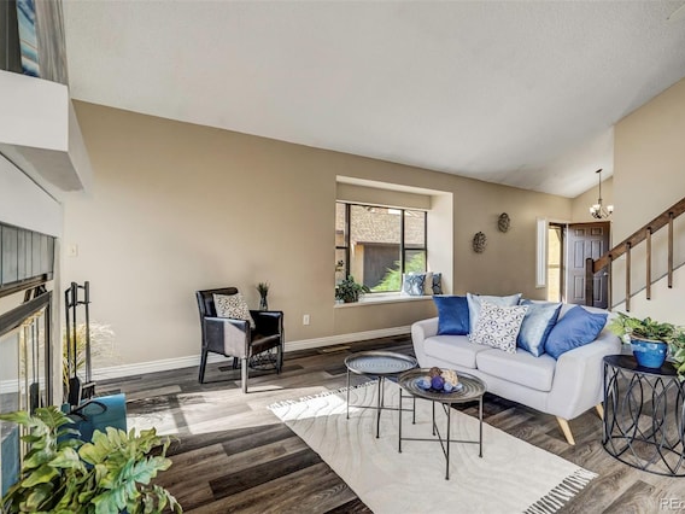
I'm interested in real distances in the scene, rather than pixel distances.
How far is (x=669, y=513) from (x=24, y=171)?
3.00 m

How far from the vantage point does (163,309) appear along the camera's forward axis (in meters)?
3.83

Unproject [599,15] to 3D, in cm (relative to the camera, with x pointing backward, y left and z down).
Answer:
(-337, -240, -225)

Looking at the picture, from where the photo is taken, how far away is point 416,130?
15.2 feet

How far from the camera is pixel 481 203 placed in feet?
21.2

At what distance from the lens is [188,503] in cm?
185

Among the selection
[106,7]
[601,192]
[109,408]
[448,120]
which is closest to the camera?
[109,408]

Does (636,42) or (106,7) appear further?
(636,42)

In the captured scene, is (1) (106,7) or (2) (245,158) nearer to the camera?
(1) (106,7)

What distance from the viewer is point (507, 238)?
6876mm

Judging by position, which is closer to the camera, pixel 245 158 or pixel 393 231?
pixel 245 158

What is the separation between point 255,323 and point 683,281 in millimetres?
5224

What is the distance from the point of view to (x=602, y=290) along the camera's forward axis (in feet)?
23.0

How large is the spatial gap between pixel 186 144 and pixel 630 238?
18.2ft

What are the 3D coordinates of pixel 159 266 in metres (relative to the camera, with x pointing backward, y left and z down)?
(-3.80, 1.85, 0.09)

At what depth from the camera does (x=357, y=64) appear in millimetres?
3419

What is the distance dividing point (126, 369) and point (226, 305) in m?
1.14

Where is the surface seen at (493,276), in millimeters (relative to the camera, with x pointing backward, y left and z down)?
(-6693, -2779, 365)

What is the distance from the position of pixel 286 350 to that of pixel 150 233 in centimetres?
200

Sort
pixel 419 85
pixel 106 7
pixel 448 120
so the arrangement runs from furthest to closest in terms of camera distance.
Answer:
pixel 448 120 → pixel 419 85 → pixel 106 7

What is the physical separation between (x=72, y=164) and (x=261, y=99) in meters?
2.93

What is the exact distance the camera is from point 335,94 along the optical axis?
3.79m

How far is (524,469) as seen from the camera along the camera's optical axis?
2061 mm
